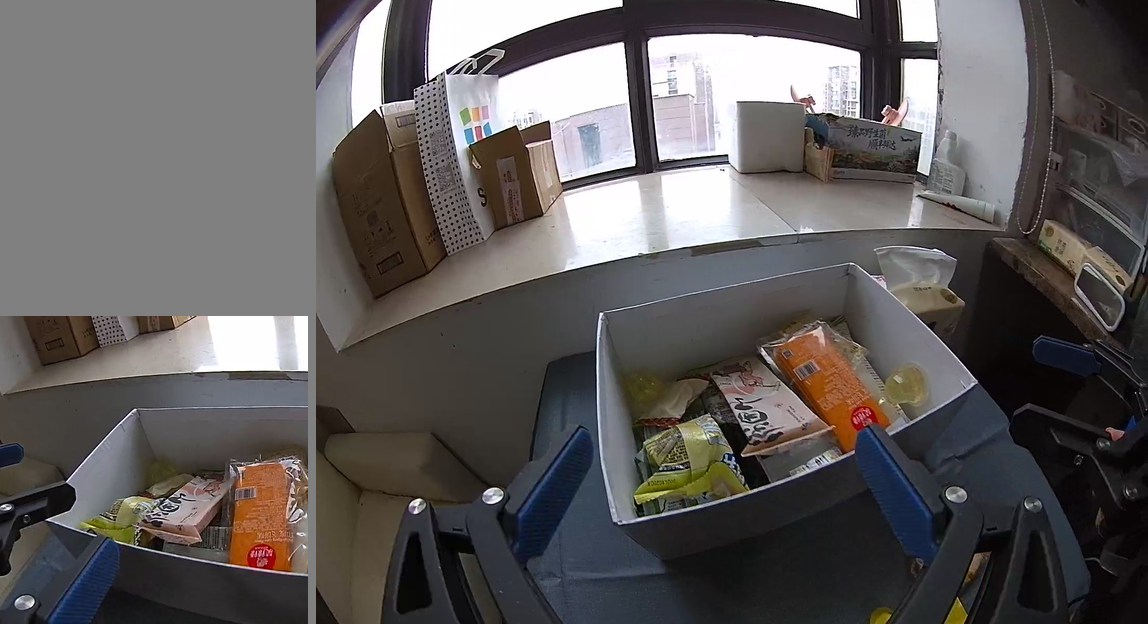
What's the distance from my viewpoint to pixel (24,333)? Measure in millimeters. 873 mm.
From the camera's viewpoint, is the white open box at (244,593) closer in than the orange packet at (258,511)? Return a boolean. True
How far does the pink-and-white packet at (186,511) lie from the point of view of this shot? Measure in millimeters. 289 mm.
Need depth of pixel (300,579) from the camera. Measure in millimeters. 156 mm.
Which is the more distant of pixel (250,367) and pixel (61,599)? Pixel (250,367).
